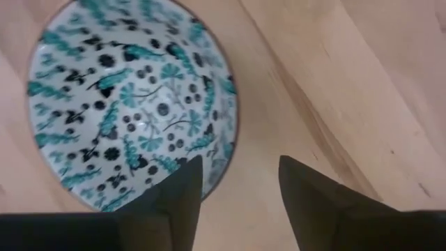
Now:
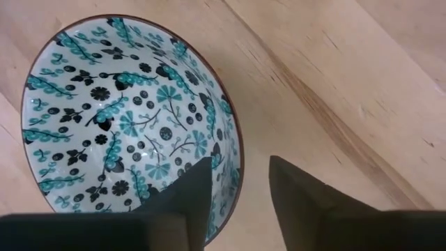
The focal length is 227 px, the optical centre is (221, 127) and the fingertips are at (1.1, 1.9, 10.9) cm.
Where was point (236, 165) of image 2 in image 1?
[230, 140]
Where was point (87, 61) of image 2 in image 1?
[102, 27]
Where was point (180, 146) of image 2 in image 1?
[175, 122]
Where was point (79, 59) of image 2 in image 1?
[95, 23]
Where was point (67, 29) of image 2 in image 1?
out of view
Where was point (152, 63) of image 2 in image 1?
[163, 40]
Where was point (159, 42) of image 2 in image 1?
[176, 21]
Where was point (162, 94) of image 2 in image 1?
[166, 71]
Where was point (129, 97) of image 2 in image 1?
[134, 69]
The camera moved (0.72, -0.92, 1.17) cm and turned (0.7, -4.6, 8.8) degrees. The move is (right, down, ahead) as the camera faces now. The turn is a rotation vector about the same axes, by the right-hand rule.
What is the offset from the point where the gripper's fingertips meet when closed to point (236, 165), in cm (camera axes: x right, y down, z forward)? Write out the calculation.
Same point in image 1: (230, 140)
Lens distortion: small
With the camera's turn undone = (230, 140) rotated by (-0.7, 4.6, -8.8) degrees = (250, 140)
Parallax in y = 140 - 165 = -25 px
Pixels from centre = 140 - 127 = 13 px
Depth = (focal length * move down - pixels from centre * move ahead) / parallax = (227 * (-0.92) - 13 * 1.17) / (-25) = (-208.84 - 15.21) / (-25) = -224.05 / (-25) = 9.0 cm
Right of the camera = (x - centre x) * depth / focal length = (236 - 221) * 9.0 / 227 = 0.6 cm
Down from the camera = (y - centre y) * depth / focal length = (165 - 127) * 9.0 / 227 = 1.5 cm
From the fingertips = (right, down, depth) - fingertips = (0.6, 1.5, 9.0) - (1.1, 1.9, 10.9) = (-0.5, -0.4, -1.9) cm
Between the fingers? yes
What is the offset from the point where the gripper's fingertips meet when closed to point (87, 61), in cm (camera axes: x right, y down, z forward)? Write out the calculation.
Same point in image 1: (102, 27)
Lens distortion: small
With the camera's turn undone = (102, 27) rotated by (-0.7, 4.6, -8.8) degrees = (112, 51)
Parallax in x = 112 - 87 = 25 px
Pixels from centre = 112 - 221 = -109 px
Depth = (focal length * move right - pixels from centre * move ahead) / parallax = (227 * 0.72 - (-109) * 1.17) / 25 = (163.44 - (-127.53)) / 25 = 290.97 / 25 = 11.6 cm
Right of the camera: about -7.0 cm
Down from the camera: about -3.4 cm
From the fingertips = (right, down, depth) - fingertips = (-7.0, -3.4, 11.6) - (1.1, 1.9, 10.9) = (-8.1, -5.3, 0.7) cm
Between the fingers? no
